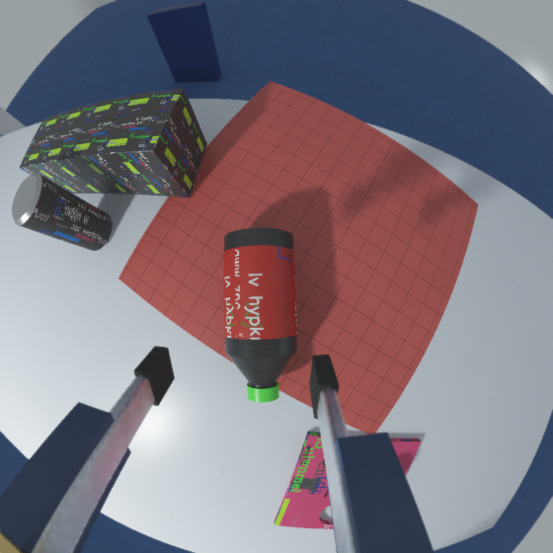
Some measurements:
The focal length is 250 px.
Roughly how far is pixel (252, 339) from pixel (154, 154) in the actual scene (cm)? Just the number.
17.5
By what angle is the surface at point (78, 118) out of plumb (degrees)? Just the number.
90
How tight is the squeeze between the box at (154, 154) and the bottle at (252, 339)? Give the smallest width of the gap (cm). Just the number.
8.1
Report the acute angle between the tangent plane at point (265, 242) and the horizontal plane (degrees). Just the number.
13
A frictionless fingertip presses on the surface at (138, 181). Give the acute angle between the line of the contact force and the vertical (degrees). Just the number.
90
